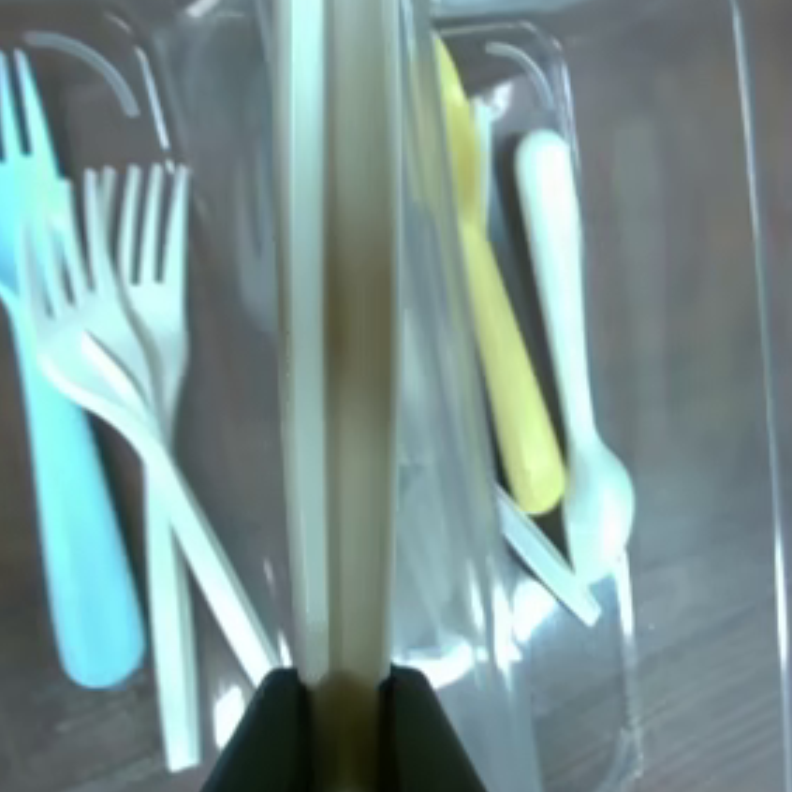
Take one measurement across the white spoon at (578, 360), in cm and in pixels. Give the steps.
True size: about 15.9 cm
Edge pixels: (547, 129), (608, 574)
Size in pixels = sqrt((608 - 547)^2 + (574 - 129)^2) = 449 px
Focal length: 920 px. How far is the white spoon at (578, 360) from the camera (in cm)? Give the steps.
Distance from the camera = focal length * true size / size in pixels = 920 * 15.9 / 449 = 32.6 cm
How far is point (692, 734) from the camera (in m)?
0.371
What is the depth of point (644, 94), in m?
0.313
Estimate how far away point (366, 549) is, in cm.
9.0
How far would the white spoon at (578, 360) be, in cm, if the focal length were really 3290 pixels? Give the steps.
Distance from the camera = focal length * true size / size in pixels = 3290 * 15.9 / 449 = 116.5 cm
